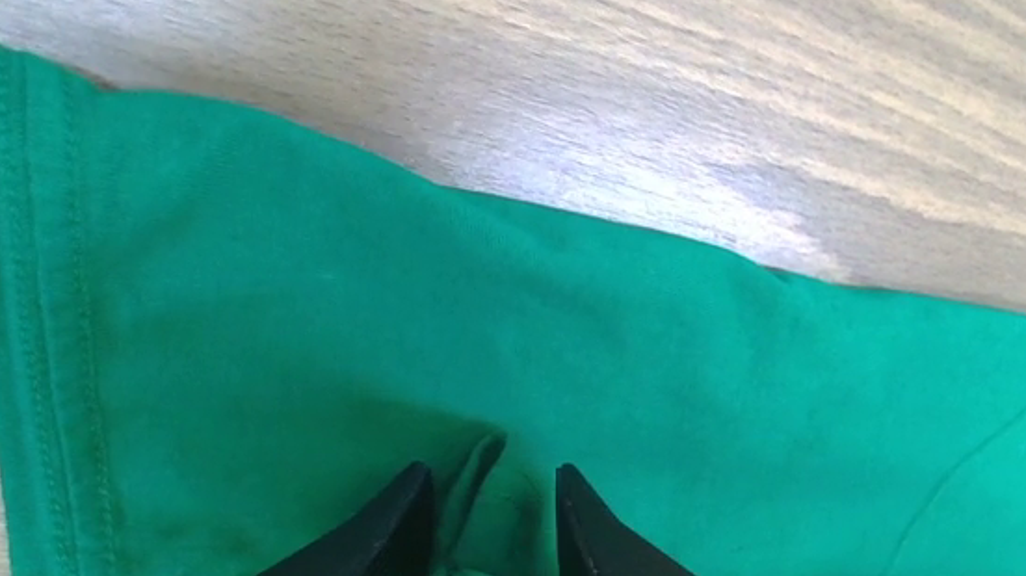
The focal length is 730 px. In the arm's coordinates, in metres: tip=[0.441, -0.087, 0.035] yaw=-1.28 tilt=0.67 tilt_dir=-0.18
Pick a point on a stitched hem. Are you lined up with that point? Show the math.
Stitched hem: pixel (51, 305)
Spot straight below the gripper: (478, 452)
Error right in the image ≈ -0.073 m
Error up in the image ≈ 0.039 m
Image right, in the arm's axes = (cos(yaw), sin(yaw)) = (cos(-1.28), sin(-1.28)) = (0.287, -0.958)
Image up, in the arm's axes = (-sin(yaw), cos(yaw)) = (0.958, 0.287)
Move = error right * image right + error up * image up = -0.073 * (0.287, -0.958) + 0.039 * (0.958, 0.287) = (0.016, 0.081) m
Target = tip + move = (0.441, -0.087) + (0.016, 0.081) = (0.457, -0.006) m
Length of the move = sqrt(0.016^2 + 0.081^2) = 0.083 m
Lined up (within 0.02 m)? 0.083 >= 0.02, so no
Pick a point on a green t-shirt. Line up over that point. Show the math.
Green t-shirt: pixel (294, 361)
Spot straight below the gripper: (478, 452)
Error right in the image ≈ -0.036 m
Error up in the image ≈ 0.023 m
Image right, in the arm's axes = (cos(yaw), sin(yaw)) = (cos(-1.28), sin(-1.28)) = (0.287, -0.958)
Image up, in the arm's axes = (-sin(yaw), cos(yaw)) = (0.958, 0.287)
Move = error right * image right + error up * image up = -0.036 * (0.287, -0.958) + 0.023 * (0.958, 0.287) = (0.012, 0.041) m
Target = tip + move = (0.441, -0.087) + (0.012, 0.041) = (0.453, -0.046) m
Length of the move = sqrt(0.012^2 + 0.041^2) = 0.043 m
Already lined up (within 0.02 m)? 0.043 >= 0.02, so no
